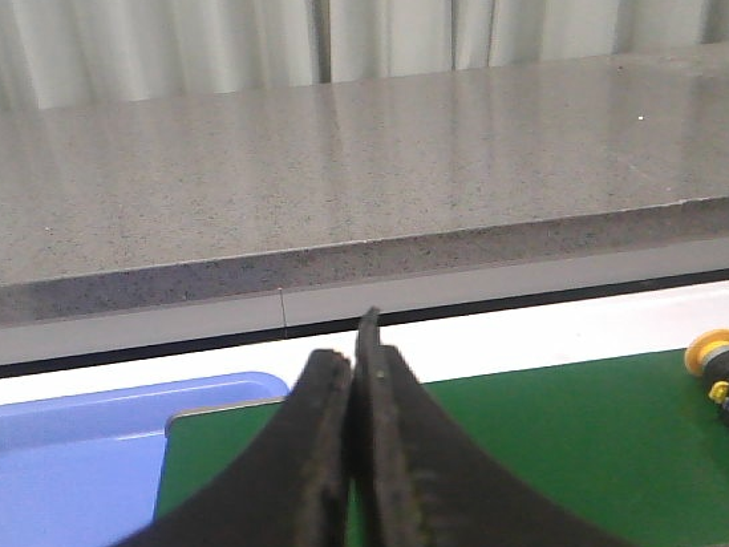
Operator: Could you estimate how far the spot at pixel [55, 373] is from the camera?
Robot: About 56.7 cm.
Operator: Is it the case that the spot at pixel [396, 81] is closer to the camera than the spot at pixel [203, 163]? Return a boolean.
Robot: false
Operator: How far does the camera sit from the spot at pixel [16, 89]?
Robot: I'd estimate 101.1 cm.
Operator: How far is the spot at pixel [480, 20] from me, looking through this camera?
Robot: 106.9 cm, roughly.
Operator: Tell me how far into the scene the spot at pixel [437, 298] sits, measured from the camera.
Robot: 60.6 cm, roughly.
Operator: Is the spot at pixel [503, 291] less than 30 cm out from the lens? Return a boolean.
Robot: false
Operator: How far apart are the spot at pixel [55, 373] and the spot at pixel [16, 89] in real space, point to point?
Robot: About 64.3 cm, straight-line.
